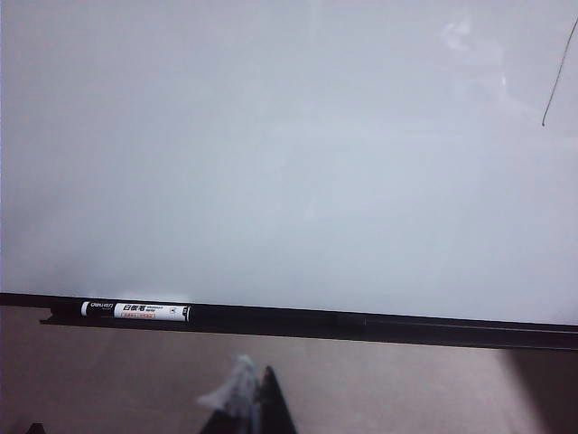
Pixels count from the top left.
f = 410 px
If you measured from the camera, would the spot at (544, 113) or the spot at (97, 328) be closer?
the spot at (544, 113)
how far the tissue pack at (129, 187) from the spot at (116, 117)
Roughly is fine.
not visible
